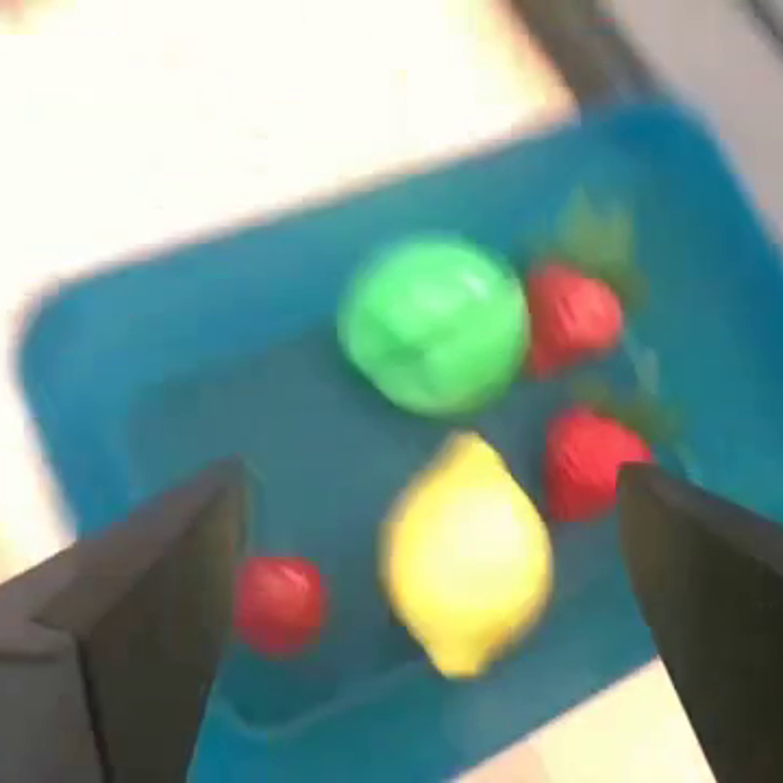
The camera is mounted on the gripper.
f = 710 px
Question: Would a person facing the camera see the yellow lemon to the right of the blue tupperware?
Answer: no

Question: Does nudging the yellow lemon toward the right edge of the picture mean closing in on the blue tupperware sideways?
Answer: no

